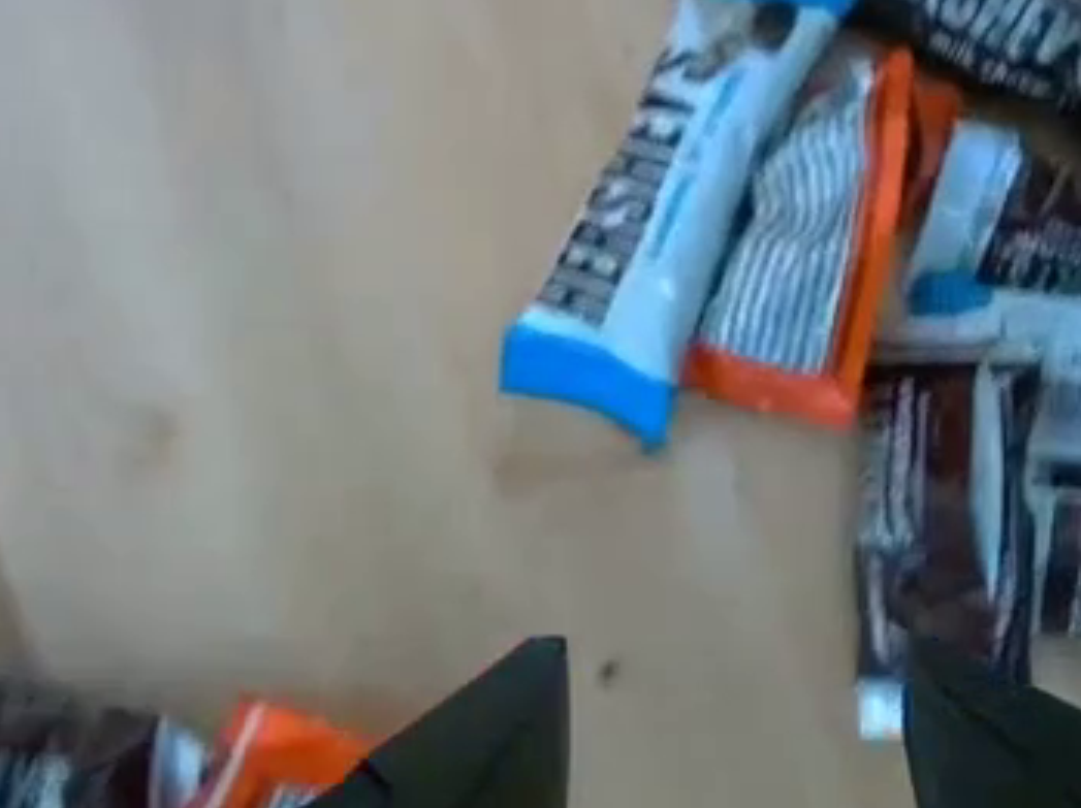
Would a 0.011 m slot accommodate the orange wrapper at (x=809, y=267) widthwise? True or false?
false
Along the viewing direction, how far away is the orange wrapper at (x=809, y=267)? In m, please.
0.164 m
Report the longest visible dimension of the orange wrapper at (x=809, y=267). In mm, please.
65 mm
